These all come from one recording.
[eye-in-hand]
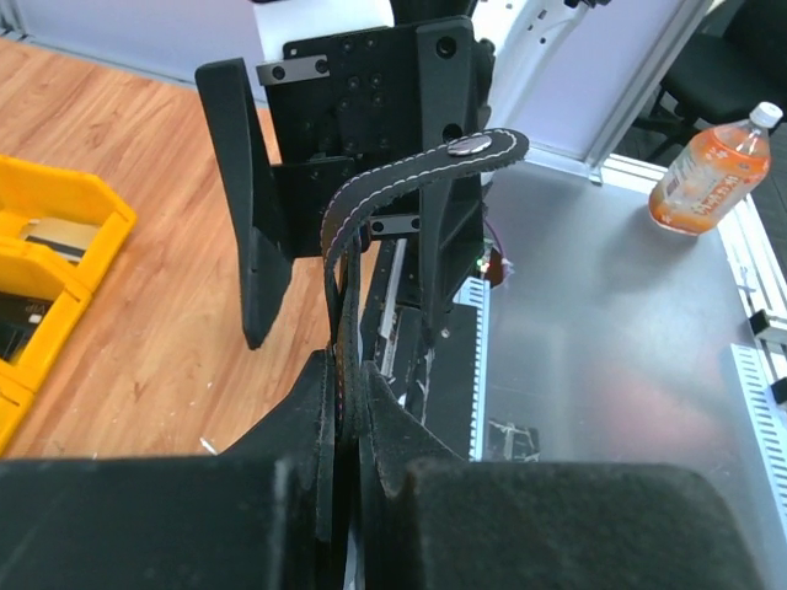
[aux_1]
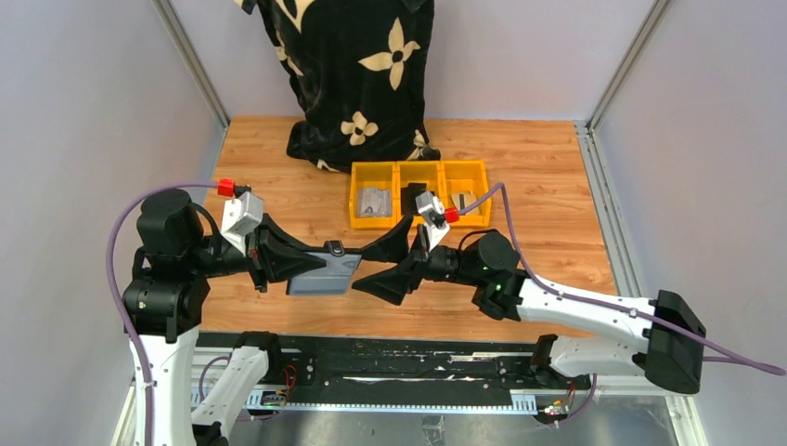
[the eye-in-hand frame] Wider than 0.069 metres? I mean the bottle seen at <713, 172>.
yes

